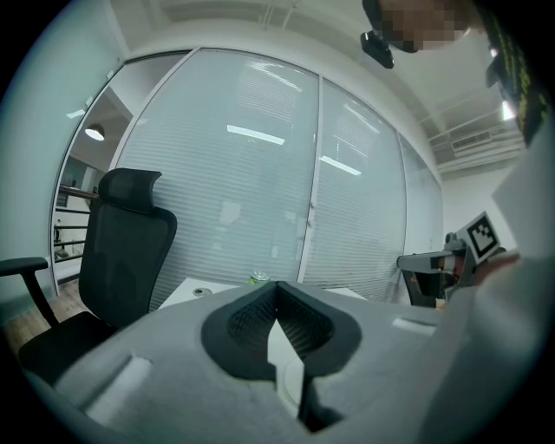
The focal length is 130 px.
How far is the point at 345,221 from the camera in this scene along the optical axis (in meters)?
0.727

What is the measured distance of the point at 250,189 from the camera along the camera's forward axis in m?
0.593

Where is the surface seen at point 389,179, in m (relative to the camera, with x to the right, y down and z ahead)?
(0.966, -0.358, 0.893)

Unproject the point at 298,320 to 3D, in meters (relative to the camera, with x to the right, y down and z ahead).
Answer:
(0.015, 0.068, 0.076)

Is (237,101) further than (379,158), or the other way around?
(379,158)

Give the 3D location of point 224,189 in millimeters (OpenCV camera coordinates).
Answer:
(-242, -142, 563)

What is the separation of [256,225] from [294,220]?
0.621ft

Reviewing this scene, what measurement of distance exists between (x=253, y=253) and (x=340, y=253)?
1.622 ft

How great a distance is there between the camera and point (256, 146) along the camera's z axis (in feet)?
1.986

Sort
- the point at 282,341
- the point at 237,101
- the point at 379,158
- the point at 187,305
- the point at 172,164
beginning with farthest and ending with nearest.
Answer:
the point at 379,158, the point at 237,101, the point at 172,164, the point at 282,341, the point at 187,305

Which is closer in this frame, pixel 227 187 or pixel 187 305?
pixel 187 305

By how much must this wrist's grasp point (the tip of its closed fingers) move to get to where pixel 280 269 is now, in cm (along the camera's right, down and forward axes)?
(0.8, 18.5, 50.7)

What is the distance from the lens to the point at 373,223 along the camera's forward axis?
800mm

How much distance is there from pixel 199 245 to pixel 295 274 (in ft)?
1.576

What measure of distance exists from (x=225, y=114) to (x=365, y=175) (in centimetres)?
96.3

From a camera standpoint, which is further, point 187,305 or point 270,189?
point 270,189

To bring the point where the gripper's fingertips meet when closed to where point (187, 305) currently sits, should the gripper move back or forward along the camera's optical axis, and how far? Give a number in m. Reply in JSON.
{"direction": "back", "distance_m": 0.049}

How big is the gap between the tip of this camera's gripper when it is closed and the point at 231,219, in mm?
510

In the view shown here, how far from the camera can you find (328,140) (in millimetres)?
722

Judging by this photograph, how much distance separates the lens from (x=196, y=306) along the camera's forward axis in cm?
6.1

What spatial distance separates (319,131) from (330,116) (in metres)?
0.217

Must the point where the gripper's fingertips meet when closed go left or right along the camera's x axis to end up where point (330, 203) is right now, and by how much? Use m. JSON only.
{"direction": "right", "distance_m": 0.292}

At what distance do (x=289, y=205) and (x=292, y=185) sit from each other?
11.0cm

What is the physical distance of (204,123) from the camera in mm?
536

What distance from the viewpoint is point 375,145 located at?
0.869m

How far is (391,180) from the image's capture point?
2.954 feet

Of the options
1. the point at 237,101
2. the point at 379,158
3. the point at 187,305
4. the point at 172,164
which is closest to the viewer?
the point at 187,305
